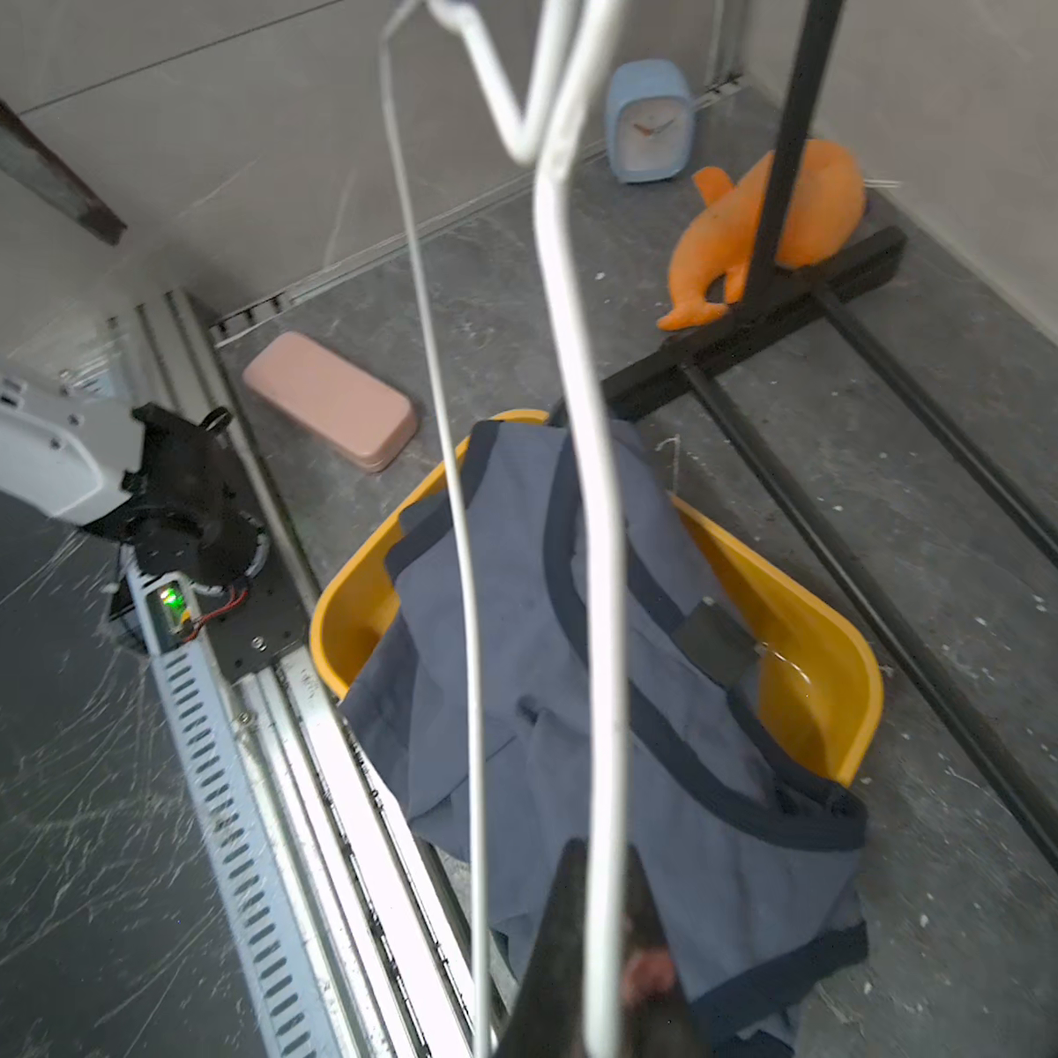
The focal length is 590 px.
[request] Looking at this photo, what's the depth of the blue clock located at (650,104)?
a) 30.0 centimetres
b) 60.8 centimetres
c) 14.8 centimetres
d) 123.3 centimetres
[reply] b
[request] Work out how far the small yellow bin located at (820,681) is from the camera's viewpoint.
a) 11.7 centimetres
b) 22.7 centimetres
c) 84.8 centimetres
d) 43.8 centimetres
[reply] d
[request] gripper aperture needed for the blue clock located at (650,104)?
a) 6.1 centimetres
b) 4.0 centimetres
c) 2.7 centimetres
d) 9.2 centimetres
[reply] d
[request] Please give distance of the small yellow bin located at (820,681) from the blue clock located at (650,104).
a) 81.7 centimetres
b) 55.2 centimetres
c) 121.1 centimetres
[reply] b
